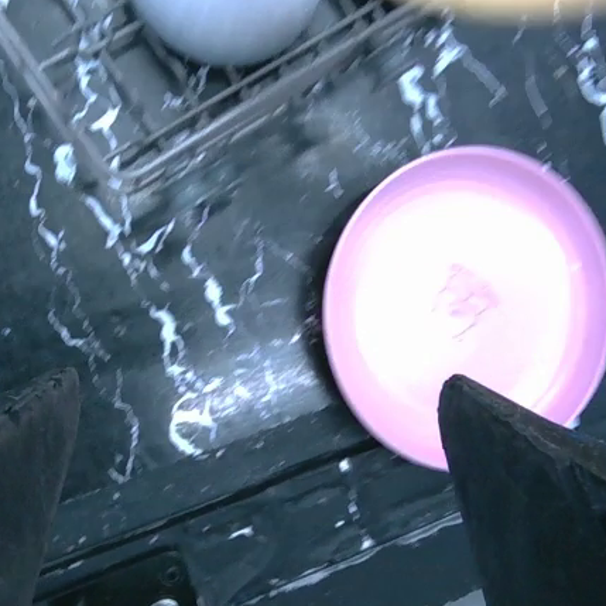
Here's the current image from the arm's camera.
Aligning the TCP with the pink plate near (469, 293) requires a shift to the right.
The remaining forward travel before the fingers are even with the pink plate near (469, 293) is 0.18 m.
